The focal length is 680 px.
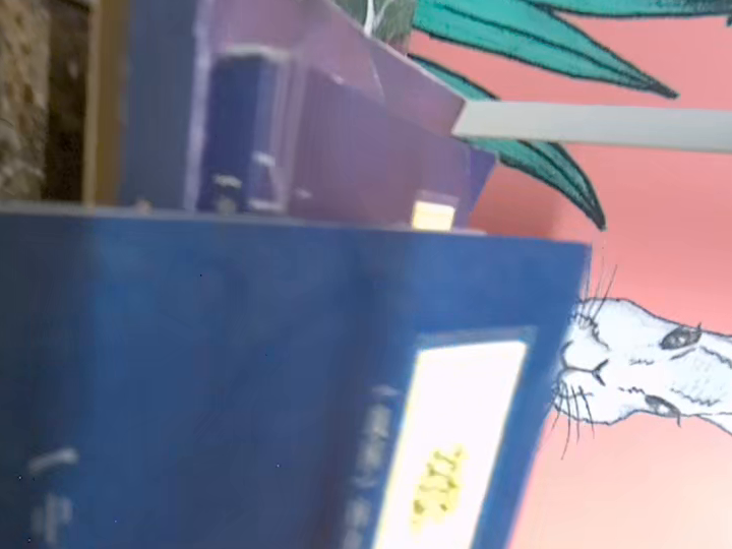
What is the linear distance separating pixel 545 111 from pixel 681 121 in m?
0.040

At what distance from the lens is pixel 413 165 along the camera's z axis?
164 millimetres

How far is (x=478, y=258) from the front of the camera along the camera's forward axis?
0.115 meters

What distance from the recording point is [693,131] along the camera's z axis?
0.916 feet

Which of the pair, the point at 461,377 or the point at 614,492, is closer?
the point at 461,377

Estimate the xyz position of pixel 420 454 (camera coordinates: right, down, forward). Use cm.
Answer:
(0.8, 2.8, 11.5)

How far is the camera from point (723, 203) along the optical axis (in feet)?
1.385

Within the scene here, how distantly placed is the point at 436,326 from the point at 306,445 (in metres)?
0.031

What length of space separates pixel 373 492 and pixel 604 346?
1.156ft

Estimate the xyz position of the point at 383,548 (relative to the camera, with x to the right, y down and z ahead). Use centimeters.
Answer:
(0.3, 4.2, 11.2)

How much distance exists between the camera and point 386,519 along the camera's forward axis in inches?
4.37

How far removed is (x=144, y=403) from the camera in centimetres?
6.0

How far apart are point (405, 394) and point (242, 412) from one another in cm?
3.7

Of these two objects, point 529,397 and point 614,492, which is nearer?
point 529,397

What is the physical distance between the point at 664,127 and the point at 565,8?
16.8 cm

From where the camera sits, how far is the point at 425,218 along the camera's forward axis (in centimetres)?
18.3

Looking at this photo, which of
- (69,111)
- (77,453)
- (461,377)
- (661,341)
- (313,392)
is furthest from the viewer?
(661,341)

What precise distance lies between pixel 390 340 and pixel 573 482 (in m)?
0.376

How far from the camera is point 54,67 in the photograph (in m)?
0.135

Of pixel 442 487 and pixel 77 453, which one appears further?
pixel 442 487

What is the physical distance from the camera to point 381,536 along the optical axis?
0.362 feet

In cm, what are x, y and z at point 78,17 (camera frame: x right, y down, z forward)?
(-5.8, -4.9, 14.1)

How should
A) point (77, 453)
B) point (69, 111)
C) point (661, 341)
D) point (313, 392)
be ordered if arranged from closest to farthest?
point (77, 453) < point (313, 392) < point (69, 111) < point (661, 341)
